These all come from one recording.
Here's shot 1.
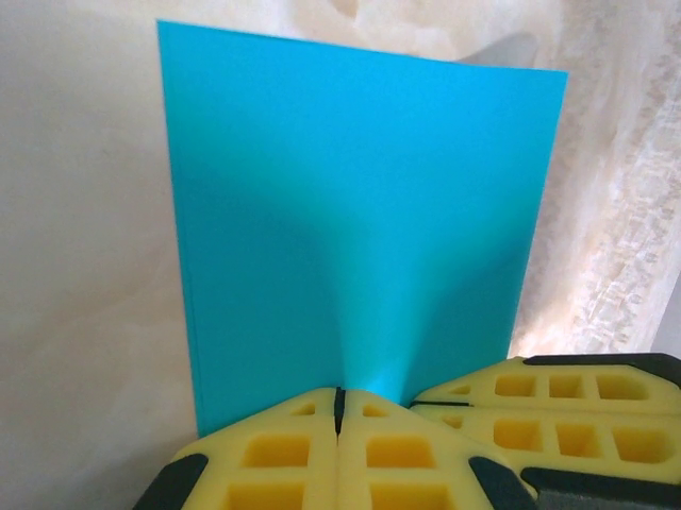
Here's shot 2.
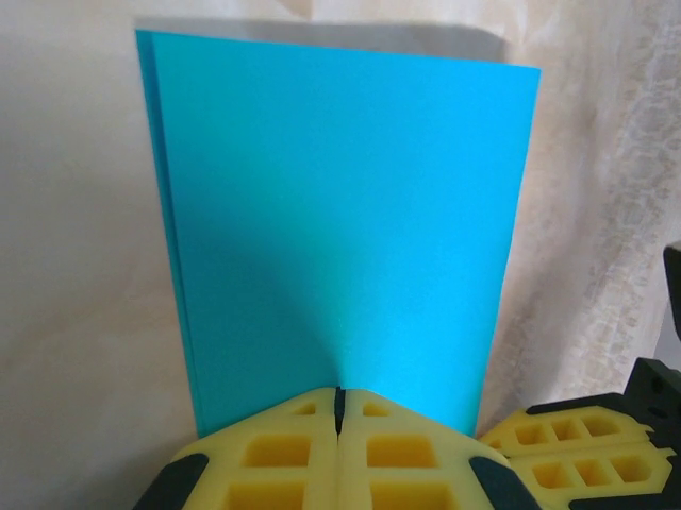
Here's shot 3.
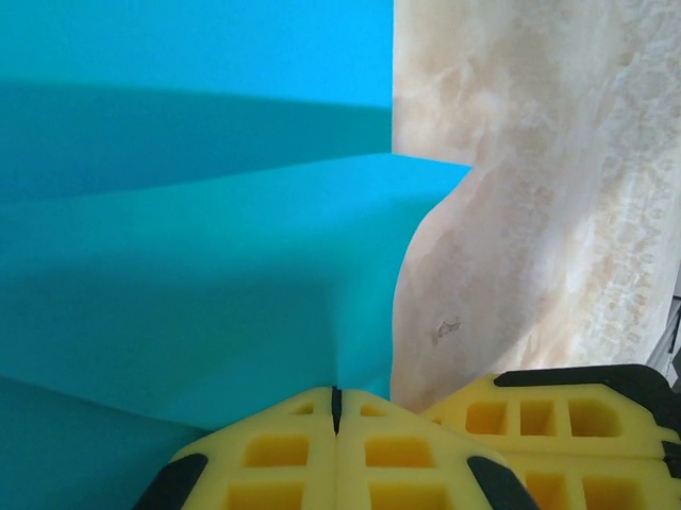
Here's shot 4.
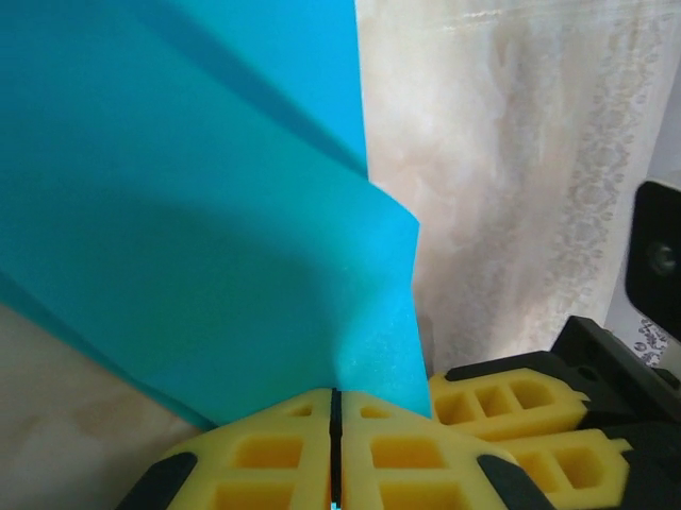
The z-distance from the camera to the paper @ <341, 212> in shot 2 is 2.7 in.
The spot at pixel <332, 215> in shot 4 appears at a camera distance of 3.2 in.
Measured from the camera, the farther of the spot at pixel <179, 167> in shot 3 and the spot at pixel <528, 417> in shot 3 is the spot at pixel <528, 417> in shot 3.
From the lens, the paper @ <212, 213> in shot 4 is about 2.5 in away.
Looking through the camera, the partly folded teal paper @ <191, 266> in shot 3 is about 2.6 in away.
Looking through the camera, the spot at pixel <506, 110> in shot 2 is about 3.5 in away.
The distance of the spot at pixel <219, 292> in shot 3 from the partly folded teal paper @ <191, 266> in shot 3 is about 0.3 in.
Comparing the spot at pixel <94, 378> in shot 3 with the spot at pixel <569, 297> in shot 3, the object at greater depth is the spot at pixel <569, 297> in shot 3.
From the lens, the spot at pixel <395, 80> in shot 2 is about 2.7 in away.
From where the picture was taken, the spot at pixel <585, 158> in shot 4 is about 10.2 in away.
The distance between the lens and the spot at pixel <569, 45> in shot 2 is 4.4 in.
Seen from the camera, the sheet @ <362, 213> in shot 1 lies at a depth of 2.7 in.
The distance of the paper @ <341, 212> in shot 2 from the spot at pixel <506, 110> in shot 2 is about 1.9 in.
